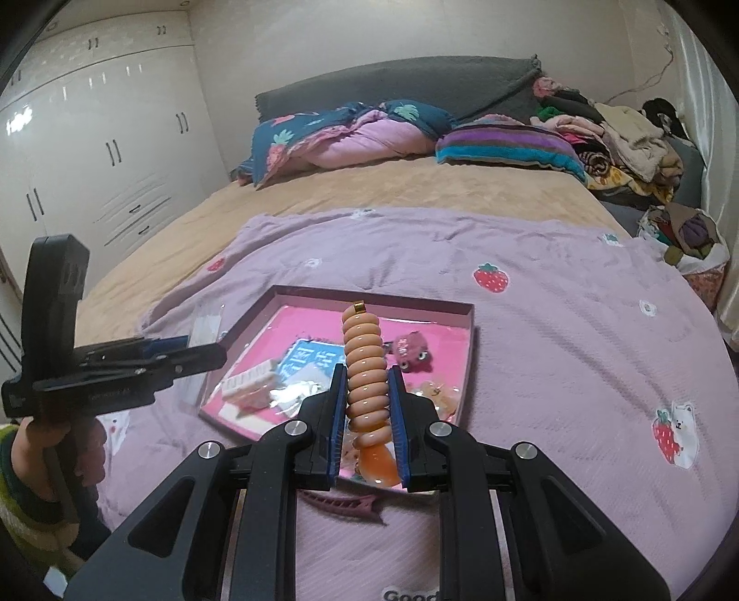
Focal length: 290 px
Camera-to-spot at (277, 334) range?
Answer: ~39.2 centimetres.
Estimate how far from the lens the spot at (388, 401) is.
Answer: ~10.6 centimetres.
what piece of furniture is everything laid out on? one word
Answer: Bed
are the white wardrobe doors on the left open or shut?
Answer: The wardrobe doors are shut.
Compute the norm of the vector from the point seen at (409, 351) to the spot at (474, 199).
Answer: ~55.8 centimetres.
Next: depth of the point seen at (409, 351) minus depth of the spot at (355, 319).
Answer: ~16.4 centimetres.
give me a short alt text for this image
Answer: Gripper holding a peach coil above a box of trinkets
